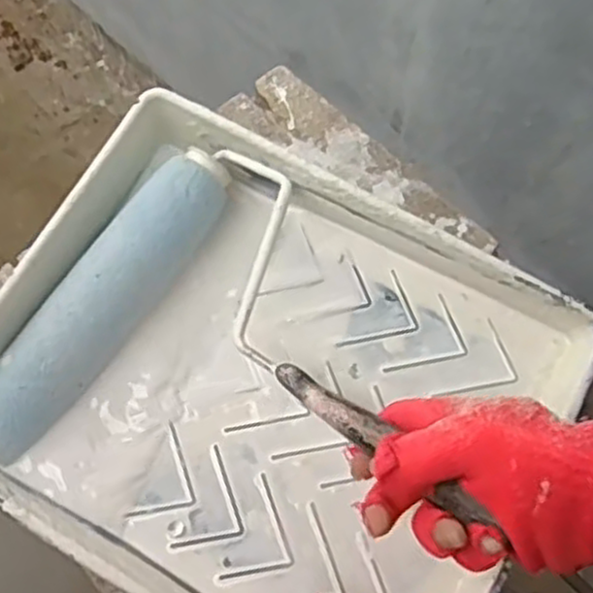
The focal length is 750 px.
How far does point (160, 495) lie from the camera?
18.69 inches

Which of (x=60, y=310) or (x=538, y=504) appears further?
(x=60, y=310)

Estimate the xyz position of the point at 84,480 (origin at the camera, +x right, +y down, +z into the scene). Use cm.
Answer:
(-13.4, 11.6, 47.6)

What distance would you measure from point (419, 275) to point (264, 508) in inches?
7.29

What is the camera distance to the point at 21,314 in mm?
480

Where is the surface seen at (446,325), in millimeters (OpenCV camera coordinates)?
(101, 19, 503)

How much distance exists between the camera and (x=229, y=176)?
0.524 meters

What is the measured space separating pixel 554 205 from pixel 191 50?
32.63 inches

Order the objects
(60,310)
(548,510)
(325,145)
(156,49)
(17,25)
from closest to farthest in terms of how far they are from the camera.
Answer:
(548,510)
(60,310)
(325,145)
(156,49)
(17,25)

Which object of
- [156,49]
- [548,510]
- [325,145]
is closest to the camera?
[548,510]

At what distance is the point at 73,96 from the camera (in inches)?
71.79

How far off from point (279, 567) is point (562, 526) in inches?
7.69

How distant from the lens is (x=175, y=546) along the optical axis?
466 millimetres

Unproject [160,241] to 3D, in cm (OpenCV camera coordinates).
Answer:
(-9.0, -3.7, 49.1)

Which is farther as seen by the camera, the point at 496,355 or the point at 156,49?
the point at 156,49

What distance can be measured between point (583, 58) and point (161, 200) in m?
0.440

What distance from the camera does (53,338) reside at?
18.78 inches

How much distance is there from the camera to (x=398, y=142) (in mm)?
1089

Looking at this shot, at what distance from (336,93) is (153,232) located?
724 millimetres

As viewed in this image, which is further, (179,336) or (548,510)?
(179,336)

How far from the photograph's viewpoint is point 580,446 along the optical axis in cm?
33.1

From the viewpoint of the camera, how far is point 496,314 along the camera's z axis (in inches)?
19.72

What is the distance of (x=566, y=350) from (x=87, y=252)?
32.2 centimetres
